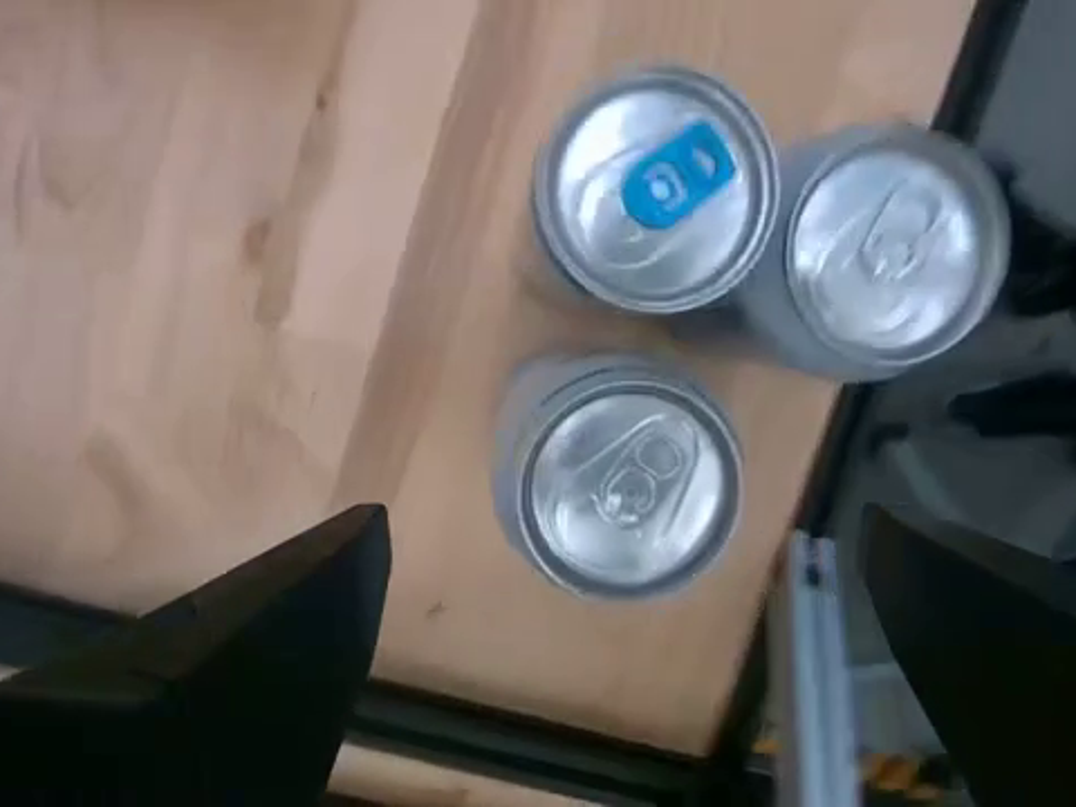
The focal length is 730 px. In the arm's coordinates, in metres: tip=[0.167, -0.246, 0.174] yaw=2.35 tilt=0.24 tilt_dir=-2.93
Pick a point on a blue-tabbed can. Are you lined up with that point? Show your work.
Blue-tabbed can: at (655, 184)
Where the gripper would land: (569, 459)
Gap right in the picture ≈ 0.017 m
Gap up in the picture ≈ 0.059 m
Picture right, in the arm's axes = (cos(yaw), sin(yaw)) = (cos(2.35), sin(2.35)) = (-0.703, 0.711)
Picture up, in the arm's axes = (-sin(yaw), cos(yaw)) = (-0.711, -0.703)
Move = gap right × picture right + gap up × picture up = 0.017 × (-0.703, 0.711) + 0.059 × (-0.711, -0.703) = (-0.054, -0.029) m
Goal = tip + move = (0.167, -0.246) + (-0.054, -0.029) = (0.113, -0.275) m
Length of the move = √((-0.054)² + (-0.029)²) = 0.061 m
Lined up (within 0.02 m)? 0.061 ≥ 0.02, so no
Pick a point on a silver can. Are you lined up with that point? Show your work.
Silver can: at (631, 476)
Where the gripper would land: (569, 459)
Gap right in the picture ≈ 0.014 m
Gap up in the picture ≈ -0.004 m
Picture right, in the arm's axes = (cos(yaw), sin(yaw)) = (cos(2.35), sin(2.35)) = (-0.703, 0.711)
Picture up, in the arm's axes = (-sin(yaw), cos(yaw)) = (-0.711, -0.703)
Move = gap right × picture right + gap up × picture up = 0.014 × (-0.703, 0.711) + (-0.004) × (-0.711, -0.703) = (-0.007, 0.013) m
Goal = tip + move = (0.167, -0.246) + (-0.007, 0.013) = (0.160, -0.233) m
Length of the move = √((-0.007)² + 0.013²) = 0.015 m
Lined up (within 0.02 m)? 0.015 < 0.02, so yes
